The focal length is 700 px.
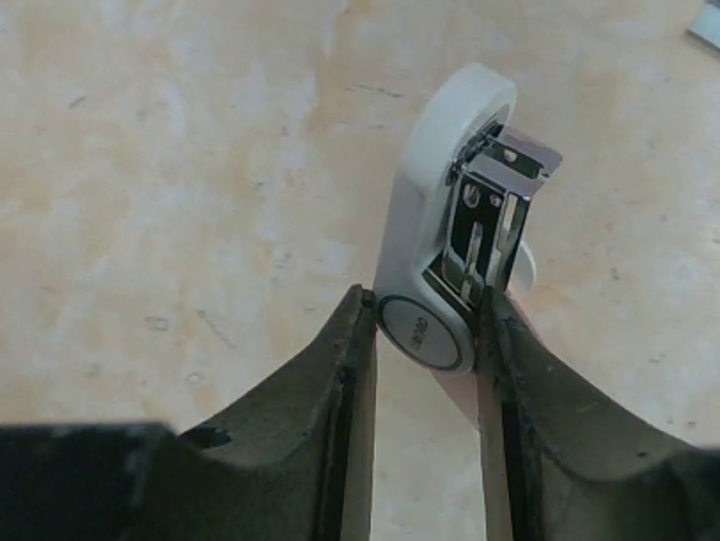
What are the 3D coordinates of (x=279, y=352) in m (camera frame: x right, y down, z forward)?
(-0.028, 0.029, 0.255)

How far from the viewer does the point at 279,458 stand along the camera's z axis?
0.064 metres

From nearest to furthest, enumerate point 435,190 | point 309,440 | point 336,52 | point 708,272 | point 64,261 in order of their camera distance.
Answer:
point 309,440, point 435,190, point 708,272, point 336,52, point 64,261

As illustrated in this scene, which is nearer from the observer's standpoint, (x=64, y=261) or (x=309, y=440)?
(x=309, y=440)

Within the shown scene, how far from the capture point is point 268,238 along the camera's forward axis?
251 mm

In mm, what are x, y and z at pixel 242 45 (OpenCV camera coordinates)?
(-42, -80, 245)

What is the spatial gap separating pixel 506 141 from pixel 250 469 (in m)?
0.087

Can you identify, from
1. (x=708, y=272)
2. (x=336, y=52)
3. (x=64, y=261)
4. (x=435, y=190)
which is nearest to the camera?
(x=435, y=190)

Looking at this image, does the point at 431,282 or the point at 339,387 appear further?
the point at 431,282

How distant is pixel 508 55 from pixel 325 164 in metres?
0.071

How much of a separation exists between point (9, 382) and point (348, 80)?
193 millimetres

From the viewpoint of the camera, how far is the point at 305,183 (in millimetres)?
243

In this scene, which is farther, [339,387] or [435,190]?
[435,190]

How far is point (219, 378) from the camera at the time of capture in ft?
0.872

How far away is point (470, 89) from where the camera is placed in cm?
11.4

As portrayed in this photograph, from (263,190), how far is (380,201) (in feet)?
0.145

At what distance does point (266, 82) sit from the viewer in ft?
0.798

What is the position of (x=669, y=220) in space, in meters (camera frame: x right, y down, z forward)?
(0.093, -0.015, 0.199)

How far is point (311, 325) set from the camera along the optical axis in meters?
0.249

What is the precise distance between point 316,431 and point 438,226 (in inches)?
2.36

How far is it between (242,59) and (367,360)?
0.537 ft

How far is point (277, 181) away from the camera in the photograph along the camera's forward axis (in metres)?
0.246

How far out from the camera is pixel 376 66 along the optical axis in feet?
0.746
